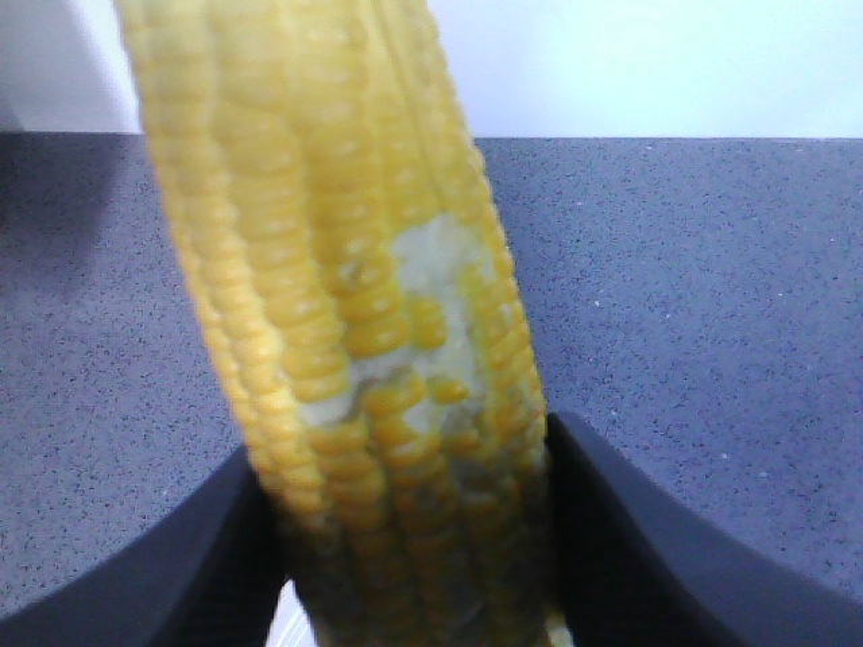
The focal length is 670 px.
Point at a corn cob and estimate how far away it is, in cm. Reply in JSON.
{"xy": [345, 262], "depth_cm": 8.4}
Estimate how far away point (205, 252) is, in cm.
8.5
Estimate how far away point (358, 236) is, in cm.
8.4
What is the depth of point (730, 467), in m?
0.418
